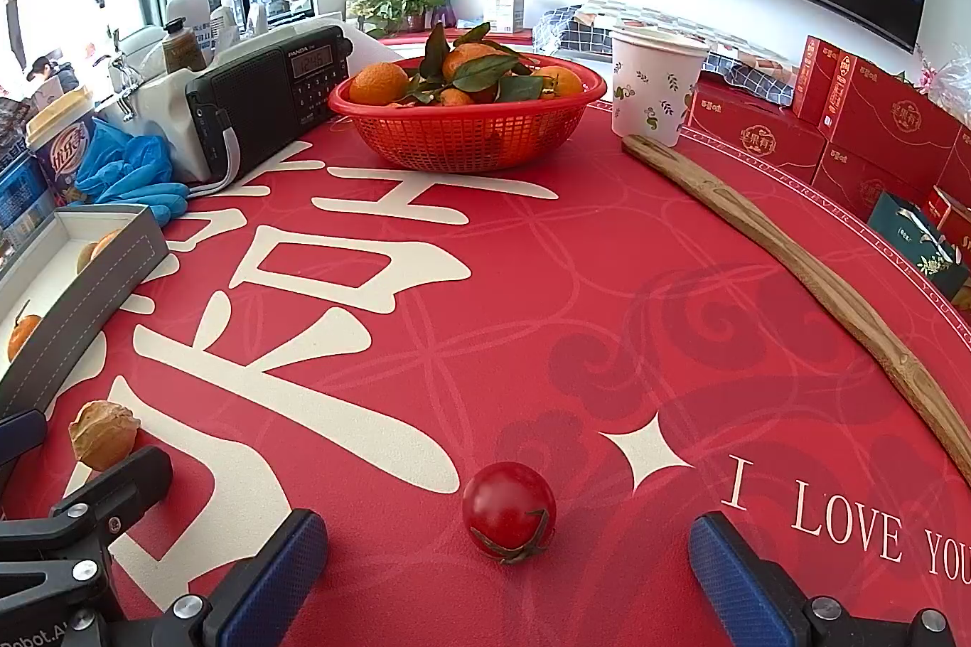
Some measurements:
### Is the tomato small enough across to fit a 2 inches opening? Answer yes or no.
Yes

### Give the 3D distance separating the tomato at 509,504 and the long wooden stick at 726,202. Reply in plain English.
About 8.4 inches, straight-line.

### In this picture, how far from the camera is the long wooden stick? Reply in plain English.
Somewhere near 8.3 inches.

